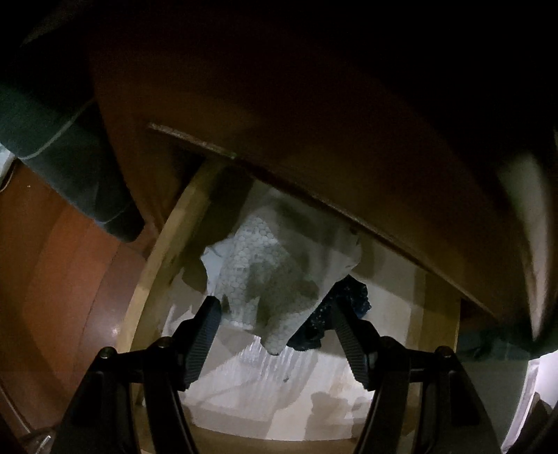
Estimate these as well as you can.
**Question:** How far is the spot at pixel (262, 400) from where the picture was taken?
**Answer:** Looking through the camera, the spot at pixel (262, 400) is about 0.170 metres away.

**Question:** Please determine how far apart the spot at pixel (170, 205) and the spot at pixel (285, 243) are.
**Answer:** Straight-line distance, the spot at pixel (170, 205) to the spot at pixel (285, 243): 0.087 metres.

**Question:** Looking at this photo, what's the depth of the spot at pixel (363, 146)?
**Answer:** The spot at pixel (363, 146) appears at a camera distance of 0.048 metres.

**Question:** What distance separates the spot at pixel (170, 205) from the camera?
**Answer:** The spot at pixel (170, 205) sits 0.140 metres from the camera.

